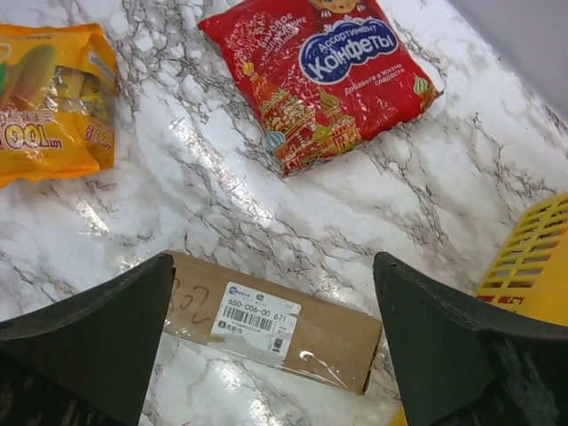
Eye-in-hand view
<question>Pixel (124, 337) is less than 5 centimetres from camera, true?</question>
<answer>No.</answer>
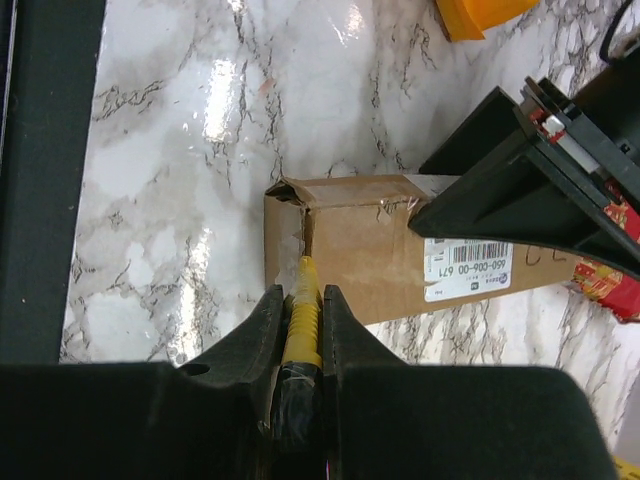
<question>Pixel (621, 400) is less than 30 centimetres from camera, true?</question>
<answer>No.</answer>
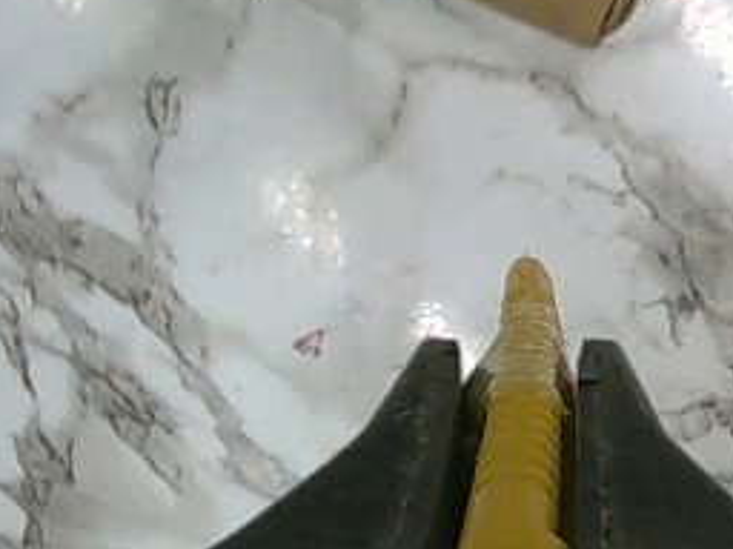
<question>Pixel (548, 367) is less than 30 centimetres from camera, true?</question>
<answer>Yes.</answer>
